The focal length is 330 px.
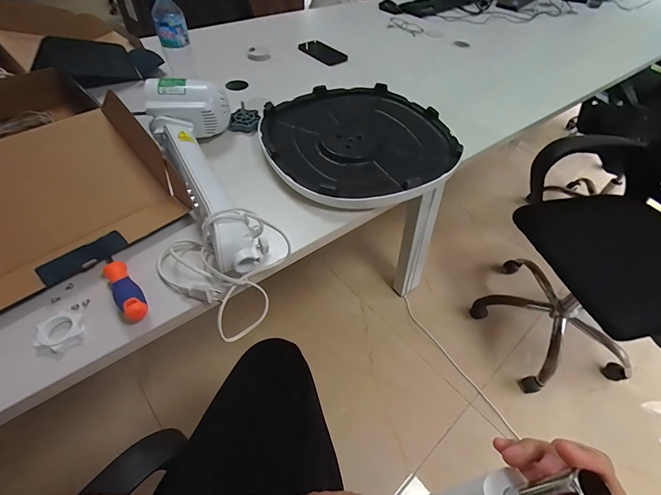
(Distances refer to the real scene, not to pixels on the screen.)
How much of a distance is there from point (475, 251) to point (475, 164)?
2.045 ft

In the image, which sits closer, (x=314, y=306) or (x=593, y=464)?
(x=593, y=464)

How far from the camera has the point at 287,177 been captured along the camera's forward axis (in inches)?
23.82

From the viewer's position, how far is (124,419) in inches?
37.43

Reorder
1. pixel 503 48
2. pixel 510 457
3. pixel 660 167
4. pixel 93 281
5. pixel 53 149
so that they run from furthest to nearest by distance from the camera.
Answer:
pixel 503 48, pixel 660 167, pixel 53 149, pixel 93 281, pixel 510 457

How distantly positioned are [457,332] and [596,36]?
140.8 cm

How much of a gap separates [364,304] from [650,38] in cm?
169.3

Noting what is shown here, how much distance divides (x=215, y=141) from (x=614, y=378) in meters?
1.575

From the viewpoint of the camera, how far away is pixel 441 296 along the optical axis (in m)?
1.422

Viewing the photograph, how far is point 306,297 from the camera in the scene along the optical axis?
1.327m

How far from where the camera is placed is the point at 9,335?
43.0 centimetres

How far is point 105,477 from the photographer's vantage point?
0.437 metres

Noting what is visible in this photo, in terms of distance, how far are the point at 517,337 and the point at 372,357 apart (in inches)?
23.69

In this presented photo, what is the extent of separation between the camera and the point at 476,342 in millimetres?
1334

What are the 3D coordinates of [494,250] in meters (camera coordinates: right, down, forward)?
(0.844, 0.014, 1.702)

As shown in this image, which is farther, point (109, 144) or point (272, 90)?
point (272, 90)

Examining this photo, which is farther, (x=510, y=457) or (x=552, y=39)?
(x=552, y=39)

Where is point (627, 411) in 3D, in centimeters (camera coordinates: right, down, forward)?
(102.0, 56.3, 113.6)

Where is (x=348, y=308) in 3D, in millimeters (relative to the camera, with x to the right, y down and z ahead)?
(74, 249, 1349)

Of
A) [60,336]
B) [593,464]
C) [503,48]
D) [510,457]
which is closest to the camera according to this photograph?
[593,464]

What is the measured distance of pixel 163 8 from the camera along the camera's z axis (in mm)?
719

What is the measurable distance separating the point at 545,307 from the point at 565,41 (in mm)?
1115

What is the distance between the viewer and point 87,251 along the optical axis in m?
0.465
